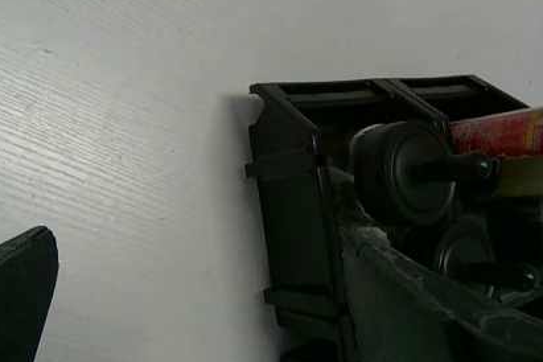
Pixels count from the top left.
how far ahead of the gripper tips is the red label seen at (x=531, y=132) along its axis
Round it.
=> 0.15m
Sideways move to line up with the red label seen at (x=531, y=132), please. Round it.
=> 0.21m to the right
